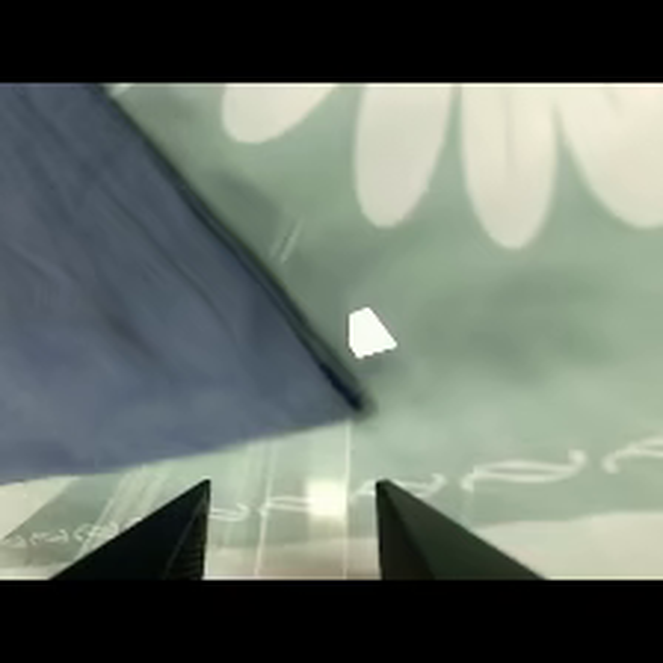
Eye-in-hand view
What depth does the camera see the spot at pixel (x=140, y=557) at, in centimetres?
13.9 centimetres.
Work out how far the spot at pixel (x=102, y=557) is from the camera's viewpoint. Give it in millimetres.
140 millimetres.
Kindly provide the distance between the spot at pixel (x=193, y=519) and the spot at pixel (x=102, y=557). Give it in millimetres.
32 millimetres.
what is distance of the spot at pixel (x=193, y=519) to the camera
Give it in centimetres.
16.8 centimetres.
